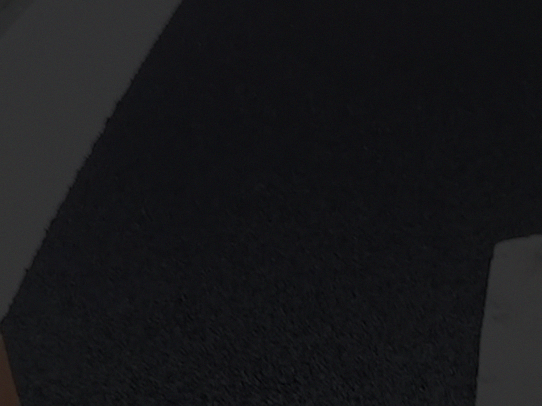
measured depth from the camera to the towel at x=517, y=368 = 322 mm
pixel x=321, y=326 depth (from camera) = 360 mm
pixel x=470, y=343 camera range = 340 mm
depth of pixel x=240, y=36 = 607 mm
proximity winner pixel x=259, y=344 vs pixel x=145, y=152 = Pixel x=259, y=344
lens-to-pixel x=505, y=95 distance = 494 mm
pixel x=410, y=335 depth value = 349 mm
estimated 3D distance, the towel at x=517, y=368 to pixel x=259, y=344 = 128 mm
